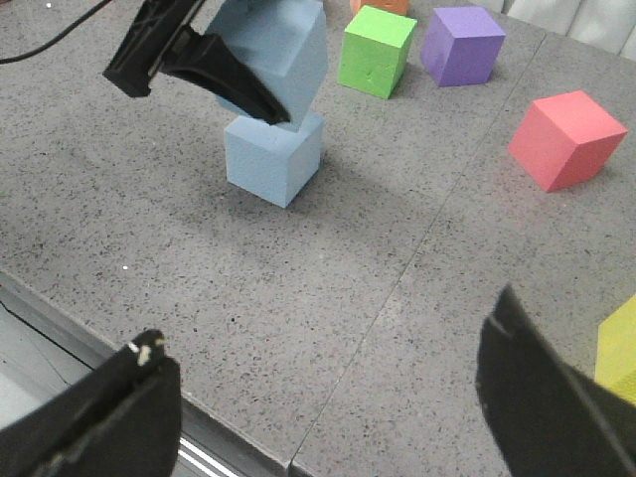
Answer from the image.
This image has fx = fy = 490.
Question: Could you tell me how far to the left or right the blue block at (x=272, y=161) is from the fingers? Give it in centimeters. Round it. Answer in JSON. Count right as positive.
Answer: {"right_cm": -4}

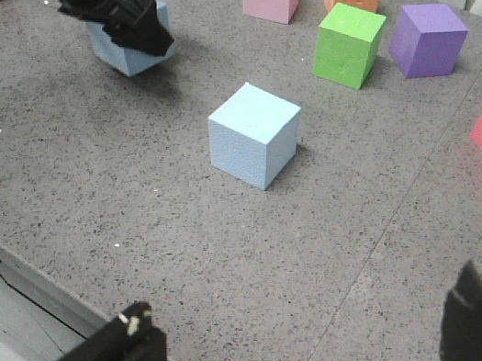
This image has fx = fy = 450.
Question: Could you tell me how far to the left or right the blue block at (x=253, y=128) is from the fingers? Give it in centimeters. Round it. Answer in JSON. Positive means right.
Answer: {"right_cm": -4}

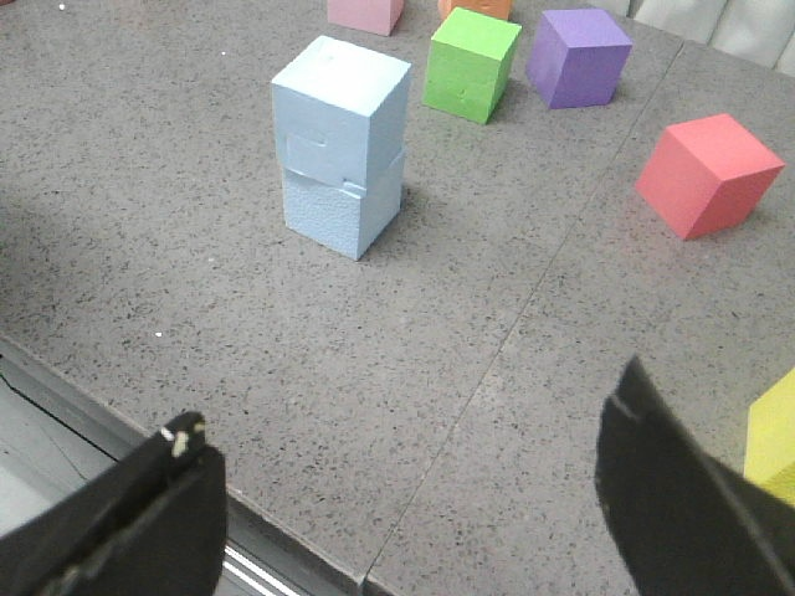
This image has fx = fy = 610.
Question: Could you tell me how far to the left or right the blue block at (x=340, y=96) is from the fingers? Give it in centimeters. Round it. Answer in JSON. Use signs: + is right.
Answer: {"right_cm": -3}

